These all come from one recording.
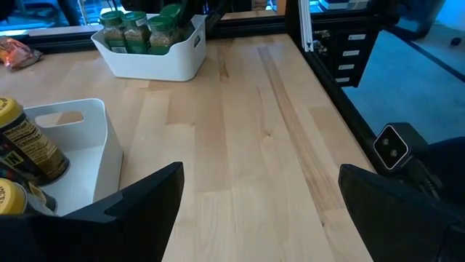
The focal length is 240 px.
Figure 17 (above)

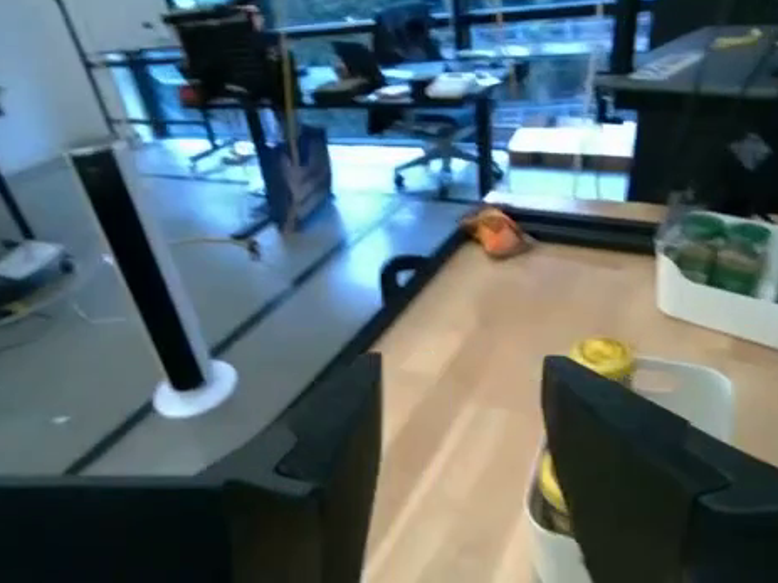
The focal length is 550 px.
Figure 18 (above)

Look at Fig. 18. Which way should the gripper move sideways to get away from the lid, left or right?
left

